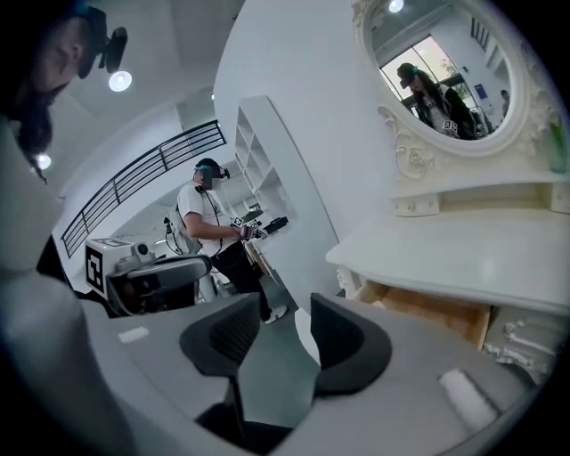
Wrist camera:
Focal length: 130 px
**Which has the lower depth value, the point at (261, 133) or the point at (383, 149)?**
The closer one is the point at (383, 149).

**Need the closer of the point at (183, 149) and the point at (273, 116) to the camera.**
The point at (273, 116) is the nearer one.

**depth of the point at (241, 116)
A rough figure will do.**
Close to 922 mm.

